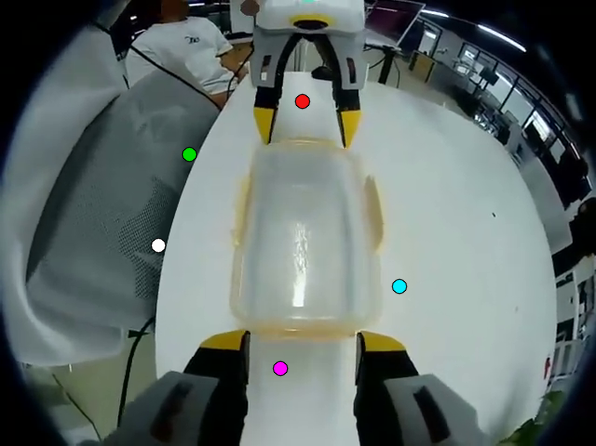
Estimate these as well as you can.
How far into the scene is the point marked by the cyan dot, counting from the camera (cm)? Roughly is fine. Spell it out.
Twenty centimetres.

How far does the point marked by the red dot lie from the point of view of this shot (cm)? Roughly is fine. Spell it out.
Thirty-five centimetres.

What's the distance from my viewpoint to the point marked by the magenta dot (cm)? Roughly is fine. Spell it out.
Sixteen centimetres.

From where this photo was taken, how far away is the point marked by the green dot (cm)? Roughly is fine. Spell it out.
Twenty-eight centimetres.

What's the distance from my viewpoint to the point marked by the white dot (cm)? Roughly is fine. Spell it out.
Twenty-two centimetres.

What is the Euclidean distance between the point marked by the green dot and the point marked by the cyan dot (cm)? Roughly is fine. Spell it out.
Thirty-eight centimetres.

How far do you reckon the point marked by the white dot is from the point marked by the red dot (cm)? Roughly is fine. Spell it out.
Thirty-nine centimetres.

